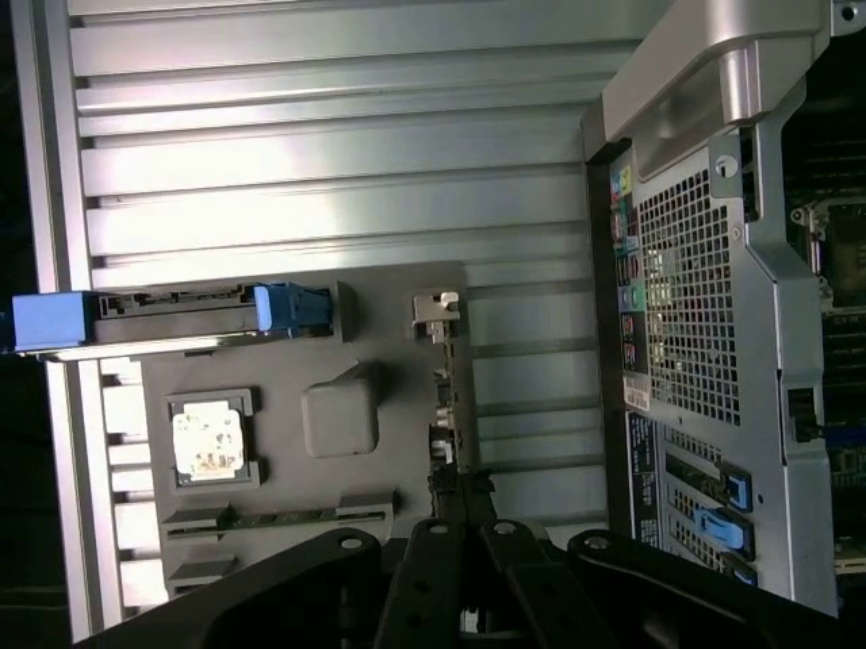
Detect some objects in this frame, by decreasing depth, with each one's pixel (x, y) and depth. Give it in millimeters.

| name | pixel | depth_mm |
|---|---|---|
| CPU processor | [211, 446] | 336 |
| silver computer case | [709, 331] | 241 |
| blue and black bracket | [723, 526] | 227 |
| blue and black bracket | [736, 483] | 223 |
| blue and black bracket | [46, 323] | 196 |

